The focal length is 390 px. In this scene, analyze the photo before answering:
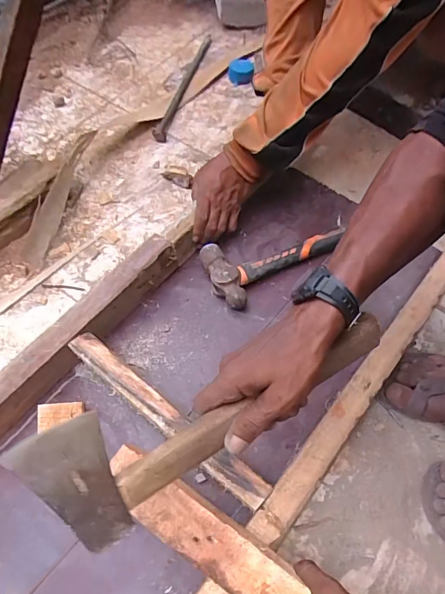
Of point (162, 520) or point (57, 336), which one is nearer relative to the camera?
point (162, 520)

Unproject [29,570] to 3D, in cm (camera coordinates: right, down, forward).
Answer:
(-23.5, 33.9, 42.5)

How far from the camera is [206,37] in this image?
104.8cm

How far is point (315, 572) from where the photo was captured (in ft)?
1.10

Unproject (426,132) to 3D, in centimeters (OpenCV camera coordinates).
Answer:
(17.3, -12.8, 34.9)

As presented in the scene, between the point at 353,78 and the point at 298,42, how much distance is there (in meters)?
0.15

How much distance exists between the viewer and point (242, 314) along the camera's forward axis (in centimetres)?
61.0

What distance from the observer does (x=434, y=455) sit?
0.49 meters

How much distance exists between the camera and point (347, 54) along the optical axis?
21.58 inches

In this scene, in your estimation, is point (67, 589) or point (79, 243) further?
point (79, 243)

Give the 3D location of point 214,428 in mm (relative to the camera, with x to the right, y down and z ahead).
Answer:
(-5, 117, 310)

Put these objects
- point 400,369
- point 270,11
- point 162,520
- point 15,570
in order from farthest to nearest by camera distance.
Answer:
point 270,11, point 400,369, point 15,570, point 162,520

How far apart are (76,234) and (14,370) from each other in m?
0.30

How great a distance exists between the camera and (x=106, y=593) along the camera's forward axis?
41.0 centimetres

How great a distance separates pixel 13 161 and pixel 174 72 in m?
0.40

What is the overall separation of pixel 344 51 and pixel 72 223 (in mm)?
507

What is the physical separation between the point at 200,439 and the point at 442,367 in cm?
41.8

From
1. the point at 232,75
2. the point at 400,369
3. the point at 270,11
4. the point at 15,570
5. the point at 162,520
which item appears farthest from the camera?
the point at 232,75

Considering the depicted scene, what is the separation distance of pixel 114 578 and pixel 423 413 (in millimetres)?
464

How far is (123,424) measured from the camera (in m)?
0.53

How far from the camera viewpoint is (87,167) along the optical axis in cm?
83.5

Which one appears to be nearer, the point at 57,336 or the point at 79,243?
the point at 57,336

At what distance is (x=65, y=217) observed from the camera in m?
0.77
